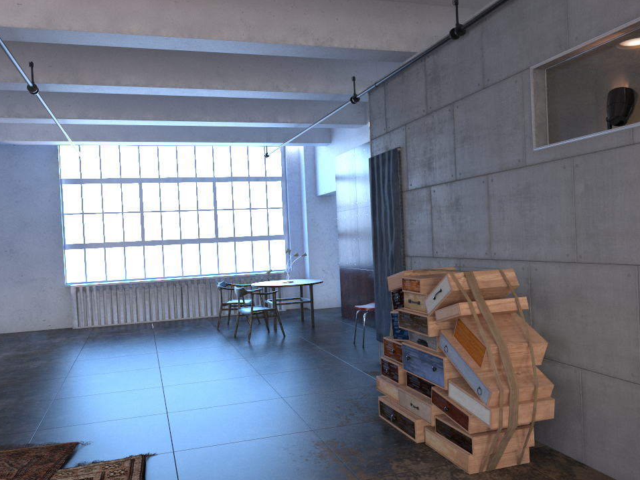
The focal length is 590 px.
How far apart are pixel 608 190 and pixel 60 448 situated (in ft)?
14.3

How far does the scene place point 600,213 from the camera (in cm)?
362

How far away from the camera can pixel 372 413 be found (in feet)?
17.1

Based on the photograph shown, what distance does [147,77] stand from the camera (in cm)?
717

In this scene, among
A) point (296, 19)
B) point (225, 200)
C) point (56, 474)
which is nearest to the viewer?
point (56, 474)

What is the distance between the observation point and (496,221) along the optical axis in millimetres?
4701

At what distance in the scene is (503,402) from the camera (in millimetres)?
3580

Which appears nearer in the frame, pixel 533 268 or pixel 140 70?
pixel 533 268

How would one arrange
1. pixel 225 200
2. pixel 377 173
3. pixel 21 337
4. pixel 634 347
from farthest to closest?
pixel 225 200 → pixel 21 337 → pixel 377 173 → pixel 634 347

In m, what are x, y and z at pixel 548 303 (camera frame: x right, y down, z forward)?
(1.61, 0.45, 4.13)

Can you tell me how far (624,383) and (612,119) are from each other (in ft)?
5.20

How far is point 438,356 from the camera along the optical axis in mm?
4172

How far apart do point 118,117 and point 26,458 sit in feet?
18.7

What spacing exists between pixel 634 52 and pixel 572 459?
8.64ft

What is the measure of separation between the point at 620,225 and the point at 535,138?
3.29ft

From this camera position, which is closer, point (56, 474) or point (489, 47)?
point (56, 474)

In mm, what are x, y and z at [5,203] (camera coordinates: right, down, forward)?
(-6116, -700, 11733)

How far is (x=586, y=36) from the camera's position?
3672mm

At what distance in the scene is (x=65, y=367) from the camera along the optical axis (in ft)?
26.3

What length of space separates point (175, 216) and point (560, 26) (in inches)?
396

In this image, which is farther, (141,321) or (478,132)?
(141,321)

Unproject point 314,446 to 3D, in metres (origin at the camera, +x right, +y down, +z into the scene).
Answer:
(-0.04, 1.56, 4.47)

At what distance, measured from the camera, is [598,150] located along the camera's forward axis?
11.9 feet
